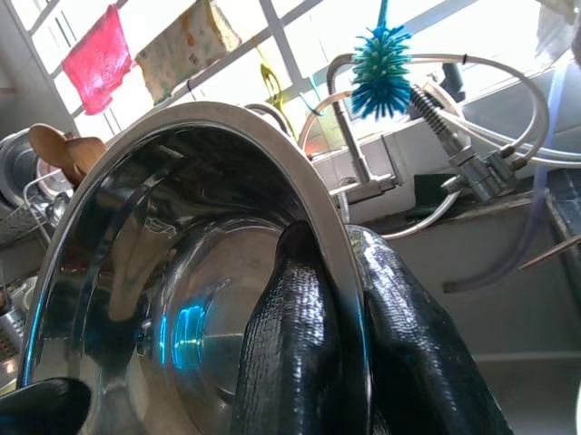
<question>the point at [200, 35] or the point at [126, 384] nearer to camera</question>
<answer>The point at [126, 384].</answer>
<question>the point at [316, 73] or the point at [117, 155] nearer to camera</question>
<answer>The point at [117, 155].</answer>
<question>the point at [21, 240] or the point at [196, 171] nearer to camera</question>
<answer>The point at [196, 171].</answer>
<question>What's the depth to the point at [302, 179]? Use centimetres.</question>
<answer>Approx. 7.7 cm.</answer>
